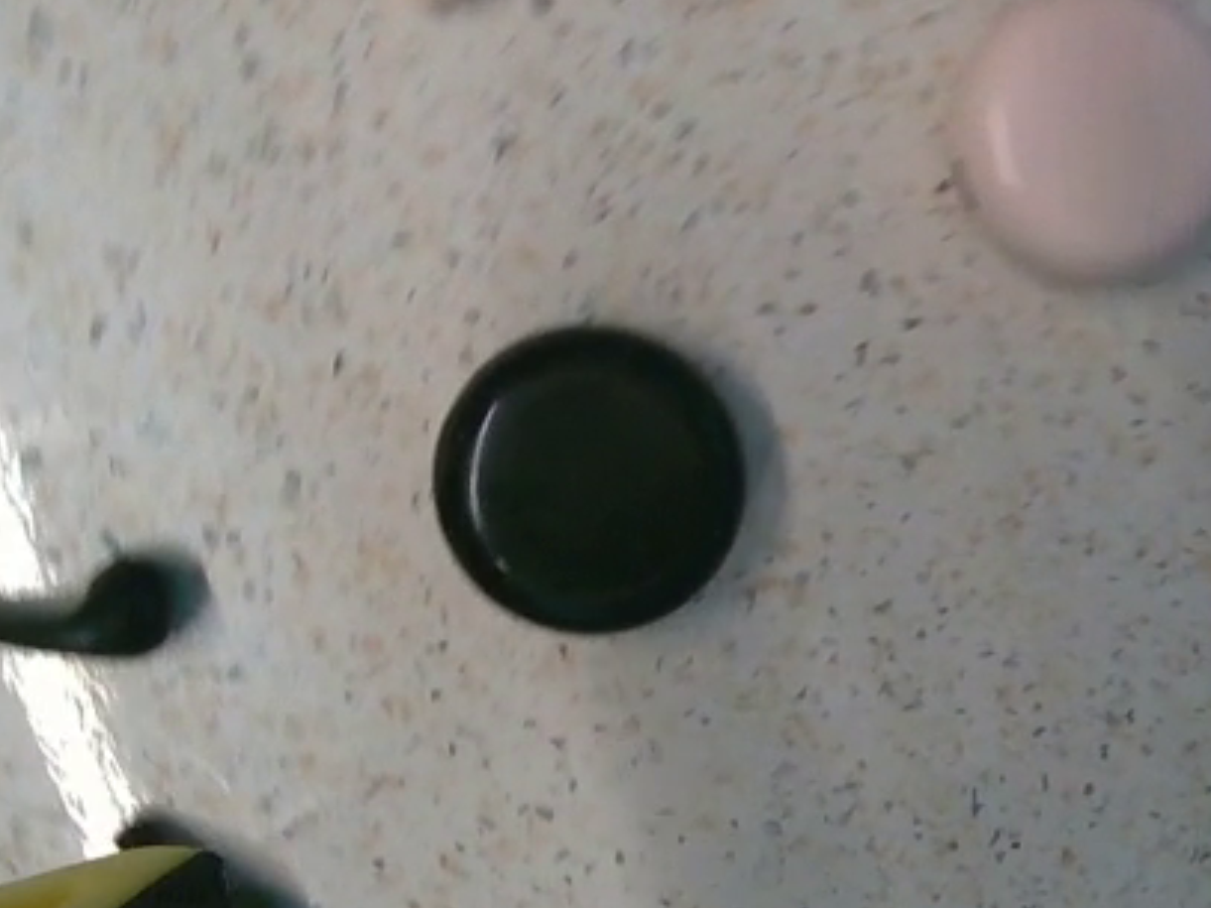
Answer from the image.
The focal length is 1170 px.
Estimate the black case at (593,477)'s real width, not how big it looks in the image. [centimeters] Reply in plain English. -> Maybe 4.8 cm.
How far from the pink case at (1102,132) is the black case at (593,477) (centimeters)? Reply in plain English. -> My estimate is 9.8 cm.
Give the depth of the black case at (593,477) relative to the camera. [centimeters] Reply in plain English. -> Its depth is about 18.0 cm.
What is the depth value of the black earbud (centimeters)? Reply in plain English. -> Roughly 17.8 cm.
